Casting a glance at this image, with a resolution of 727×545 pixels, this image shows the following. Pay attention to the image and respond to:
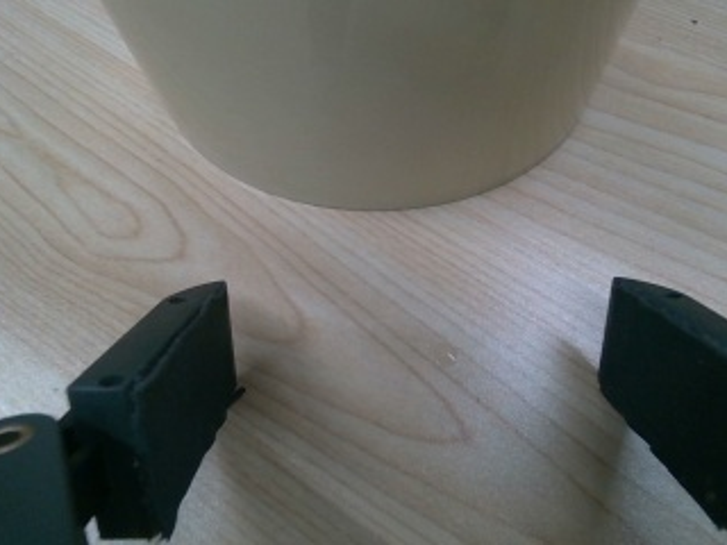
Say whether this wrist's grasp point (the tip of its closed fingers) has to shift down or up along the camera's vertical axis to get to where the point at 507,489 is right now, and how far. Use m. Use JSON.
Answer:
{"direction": "down", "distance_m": 0.034}

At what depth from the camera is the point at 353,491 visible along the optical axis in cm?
9.2

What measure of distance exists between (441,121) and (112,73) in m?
0.110

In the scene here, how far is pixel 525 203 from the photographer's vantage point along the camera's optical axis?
12.4 centimetres

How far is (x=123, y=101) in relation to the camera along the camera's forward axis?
0.475 feet

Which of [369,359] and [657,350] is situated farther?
[369,359]

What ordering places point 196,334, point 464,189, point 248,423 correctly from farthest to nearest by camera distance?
point 464,189 > point 248,423 > point 196,334

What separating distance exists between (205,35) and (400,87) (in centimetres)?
3.6

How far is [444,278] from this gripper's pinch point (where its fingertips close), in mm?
9

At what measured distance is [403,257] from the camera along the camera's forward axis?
0.383 ft

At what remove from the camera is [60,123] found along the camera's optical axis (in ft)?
0.462

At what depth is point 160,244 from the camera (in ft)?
0.394

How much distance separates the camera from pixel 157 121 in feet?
0.461

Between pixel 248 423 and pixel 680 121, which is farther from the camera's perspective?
pixel 680 121

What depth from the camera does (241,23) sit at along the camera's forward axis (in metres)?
0.083

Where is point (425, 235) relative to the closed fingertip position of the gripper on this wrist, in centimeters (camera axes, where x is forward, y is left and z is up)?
(0.8, -0.3, 1.6)

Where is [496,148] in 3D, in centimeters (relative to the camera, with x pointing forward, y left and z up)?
(11.2, -3.0, 2.8)

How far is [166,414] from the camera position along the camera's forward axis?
0.202 ft

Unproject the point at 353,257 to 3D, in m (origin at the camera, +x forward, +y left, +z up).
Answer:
(0.117, 0.002, 0.003)

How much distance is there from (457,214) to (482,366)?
3.9 centimetres

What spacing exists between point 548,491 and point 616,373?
26 millimetres

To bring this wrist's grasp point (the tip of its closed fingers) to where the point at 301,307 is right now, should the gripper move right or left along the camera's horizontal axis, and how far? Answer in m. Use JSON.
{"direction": "left", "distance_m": 0.026}

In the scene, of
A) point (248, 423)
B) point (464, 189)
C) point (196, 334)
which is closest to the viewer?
point (196, 334)

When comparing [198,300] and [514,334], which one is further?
[514,334]

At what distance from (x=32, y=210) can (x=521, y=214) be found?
12.3 centimetres

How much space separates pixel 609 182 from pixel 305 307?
0.278 ft

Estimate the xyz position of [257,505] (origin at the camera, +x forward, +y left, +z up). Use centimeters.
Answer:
(9.1, 1.9, -4.3)
